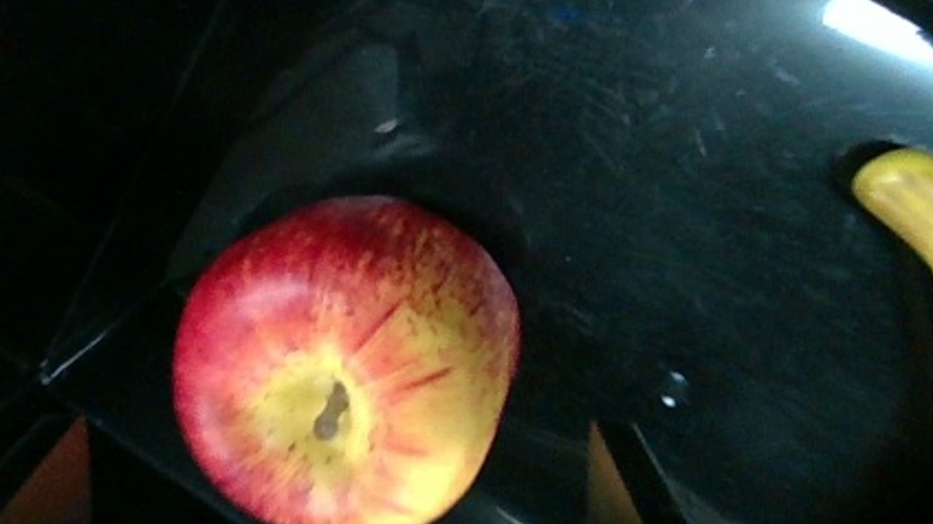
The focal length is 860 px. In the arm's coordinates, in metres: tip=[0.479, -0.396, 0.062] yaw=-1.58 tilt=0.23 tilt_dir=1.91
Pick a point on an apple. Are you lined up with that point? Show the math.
Apple: at (346, 368)
Going straight down, the gripper lands at: (338, 470)
Gap right in the image ≈ 0.003 m
Gap up in the image ≈ 0.022 m
Image right, in the arm's axes = (cos(yaw), sin(yaw)) = (cos(-1.58), sin(-1.58)) = (-0.009, -1.000)
Image up, in the arm's axes = (-sin(yaw), cos(yaw)) = (1.000, -0.009)
Move = gap right × image right + gap up × image up = 0.003 × (-0.009, -1.000) + 0.022 × (1.000, -0.009) = (0.022, -0.003) m
New position = tip + move = (0.479, -0.396) + (0.022, -0.003) = (0.501, -0.399) m
Length of the move = √(0.022² + (-0.003)²) = 0.022 m
Lined up (within 0.02 m)? 0.022 ≥ 0.02, so no
